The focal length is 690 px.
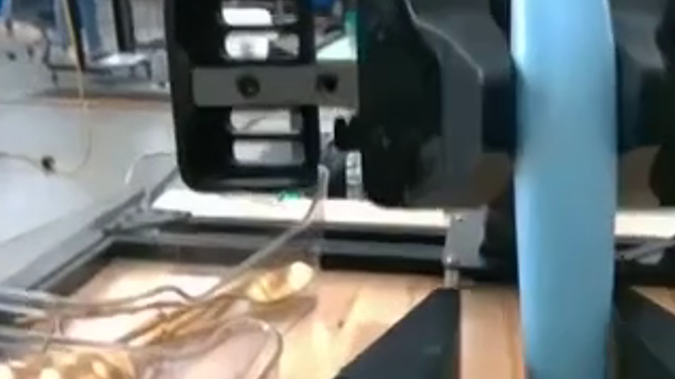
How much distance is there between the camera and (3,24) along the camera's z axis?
529.2 cm

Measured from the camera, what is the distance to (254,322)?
0.545 m

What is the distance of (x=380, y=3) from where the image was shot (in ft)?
0.471

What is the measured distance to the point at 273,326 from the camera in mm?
546

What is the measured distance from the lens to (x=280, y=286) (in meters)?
0.585

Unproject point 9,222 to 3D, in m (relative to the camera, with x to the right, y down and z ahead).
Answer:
(-1.338, 0.141, 3.185)

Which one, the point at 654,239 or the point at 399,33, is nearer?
the point at 399,33

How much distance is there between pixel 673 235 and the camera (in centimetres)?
57.8

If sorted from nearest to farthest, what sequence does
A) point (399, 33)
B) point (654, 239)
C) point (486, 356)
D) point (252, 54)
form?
point (399, 33), point (252, 54), point (486, 356), point (654, 239)

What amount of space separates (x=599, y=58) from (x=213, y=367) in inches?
17.56

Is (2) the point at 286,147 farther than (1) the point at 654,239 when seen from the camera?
No

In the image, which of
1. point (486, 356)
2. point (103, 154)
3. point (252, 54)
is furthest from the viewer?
point (103, 154)

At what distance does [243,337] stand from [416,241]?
20.5cm

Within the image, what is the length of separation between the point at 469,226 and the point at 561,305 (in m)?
0.559

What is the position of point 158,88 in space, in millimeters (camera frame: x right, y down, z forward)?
(-1228, -715, 5235)

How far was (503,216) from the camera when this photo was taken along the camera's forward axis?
59.3 cm

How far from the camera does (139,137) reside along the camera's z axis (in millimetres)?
4330

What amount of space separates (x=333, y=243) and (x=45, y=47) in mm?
5215

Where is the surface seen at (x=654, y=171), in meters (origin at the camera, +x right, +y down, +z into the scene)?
(0.052, -0.003, 0.106)

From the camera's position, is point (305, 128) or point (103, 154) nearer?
point (305, 128)

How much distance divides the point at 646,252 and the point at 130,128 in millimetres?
4263

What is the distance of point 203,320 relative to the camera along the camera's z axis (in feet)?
1.776

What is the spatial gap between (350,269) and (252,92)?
18.43 inches
